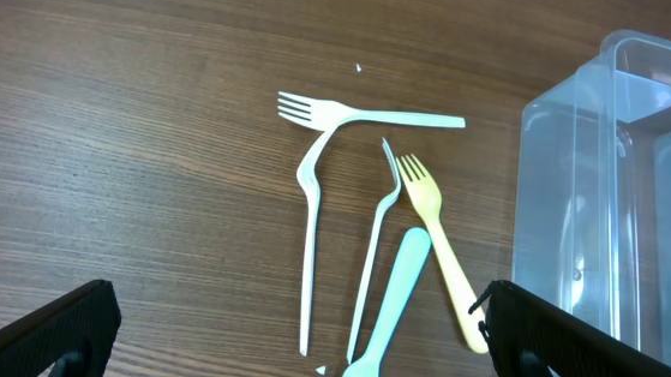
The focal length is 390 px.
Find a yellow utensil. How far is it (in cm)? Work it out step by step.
Pixel: (421, 189)
Edges: (409, 156), (487, 352)
Size in pixels = √((487 - 409)² + (352 - 156)²) = 211 px
Actual size ≈ 16.0 cm
Depth = focal length × actual size / size in pixels = 390 × 16.0 / 211 = 29.6 cm
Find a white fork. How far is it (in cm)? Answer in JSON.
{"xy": [321, 114], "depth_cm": 32.4}
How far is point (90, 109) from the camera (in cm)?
30.1
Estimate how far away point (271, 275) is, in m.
0.287
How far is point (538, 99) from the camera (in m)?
0.348
